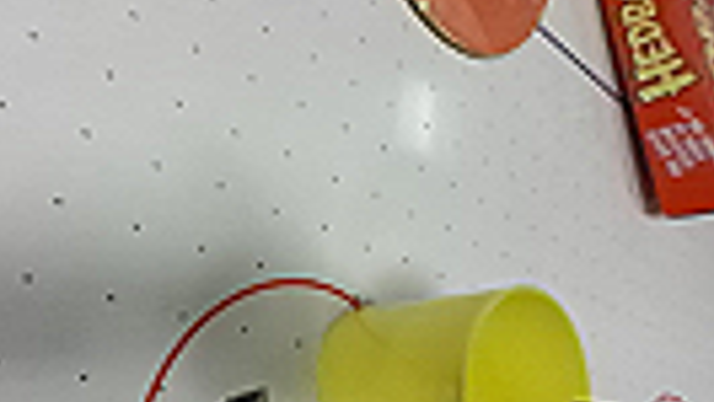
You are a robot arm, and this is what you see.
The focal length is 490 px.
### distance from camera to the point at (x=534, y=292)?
169 mm or so.

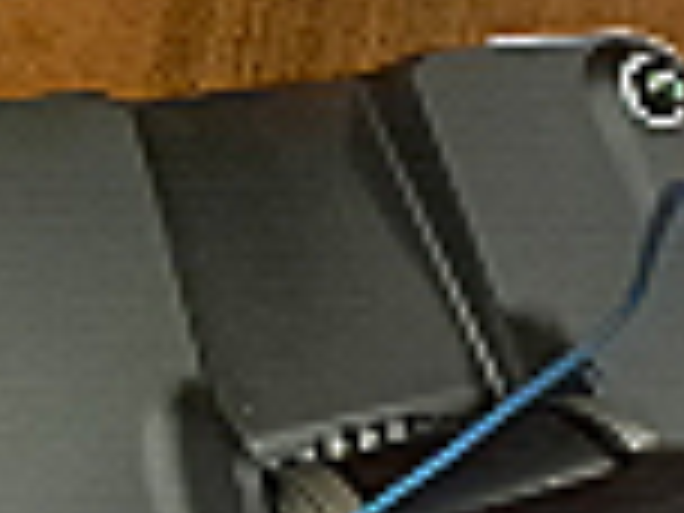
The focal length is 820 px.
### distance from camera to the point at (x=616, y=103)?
612 mm or so.

